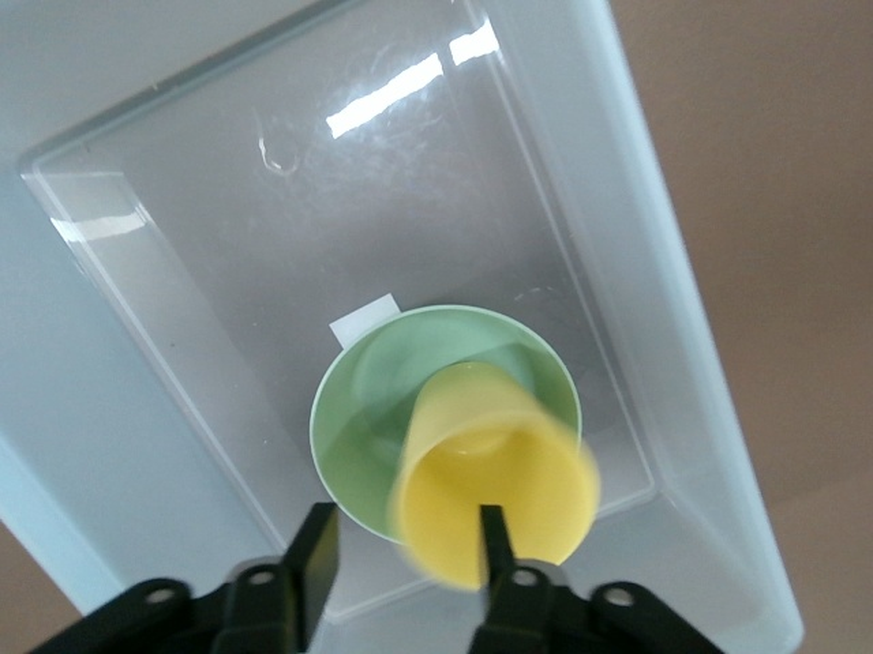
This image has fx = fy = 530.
hand lined up w/ the bowl located at (358, 410) to within 2 cm?
nope

Robot self-check: advance 20 cm in gripper direction; still short of the bowl located at (358, 410)?
nope

